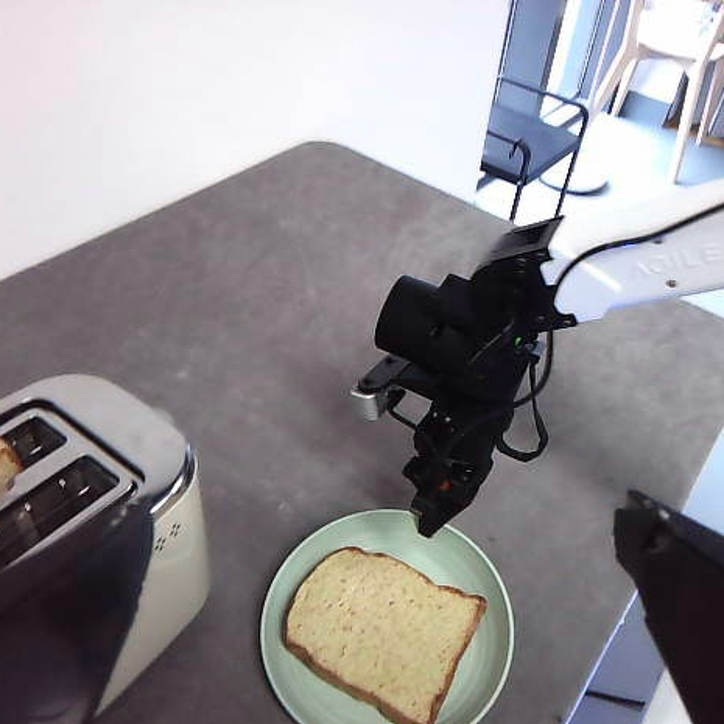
The bread at (371,623) is roughly 14.0 centimetres across.
Depth-wise, of the bread at (371,623) and the toaster, the nearer is the toaster.
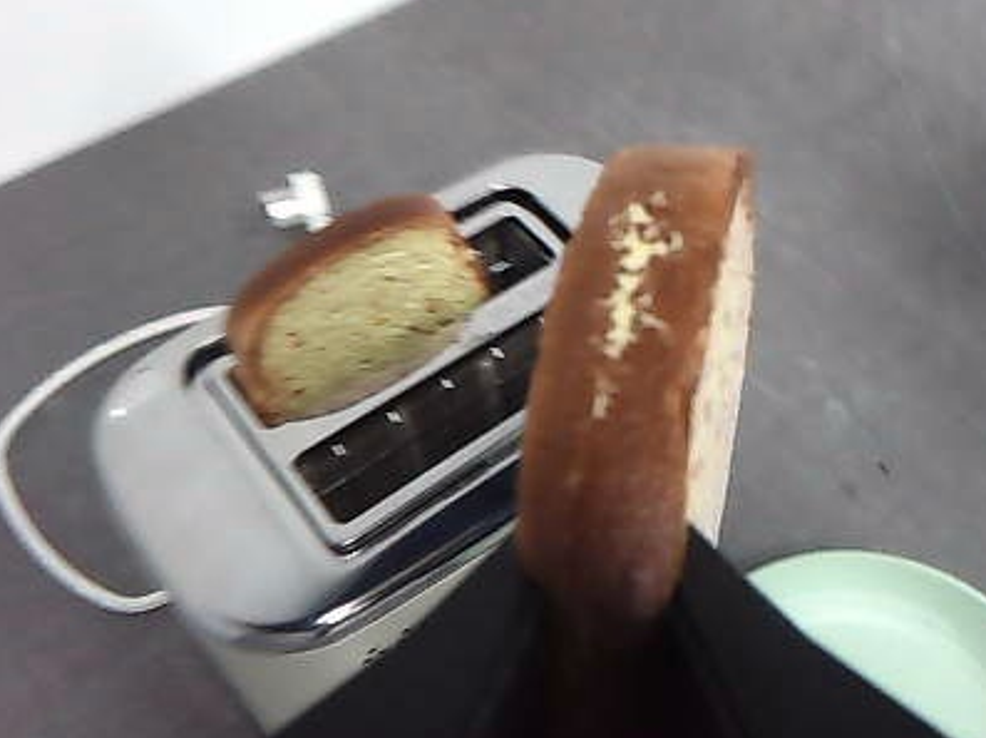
Depth-wise, of the toaster and the mint-green plate, the nearer is the toaster.
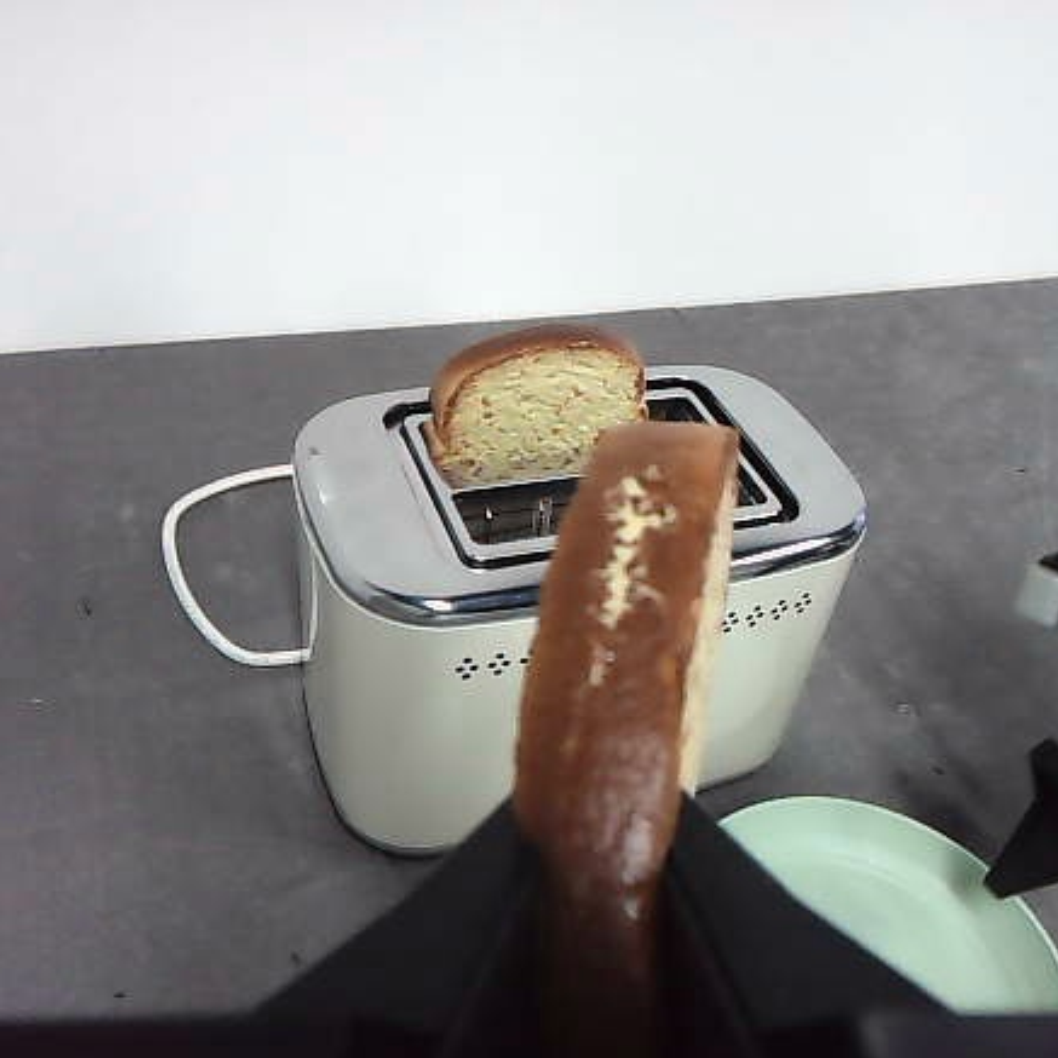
Depth-wise, of the toaster and the mint-green plate, the nearer is the toaster.
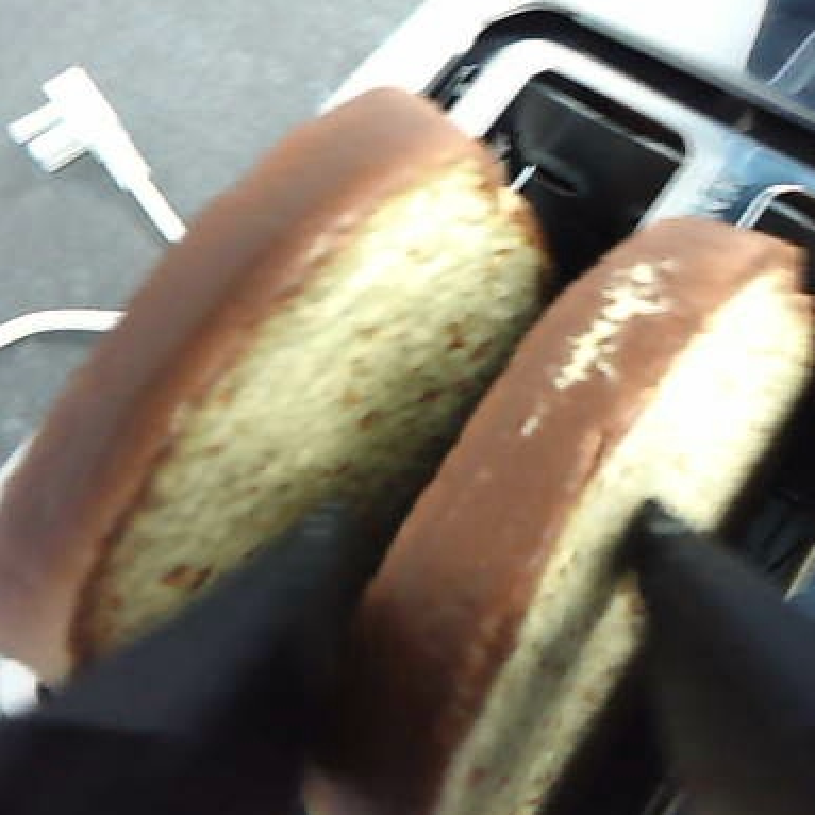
Depth-wise, of the bread at (301,356) and the toaster, the nearer is the bread.
